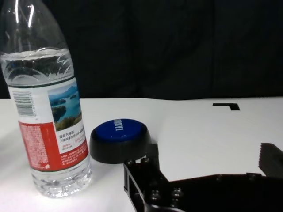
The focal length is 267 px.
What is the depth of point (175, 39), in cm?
53.1
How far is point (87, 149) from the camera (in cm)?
30.1
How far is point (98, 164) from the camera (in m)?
0.350
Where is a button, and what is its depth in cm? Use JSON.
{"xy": [118, 140], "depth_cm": 34.2}
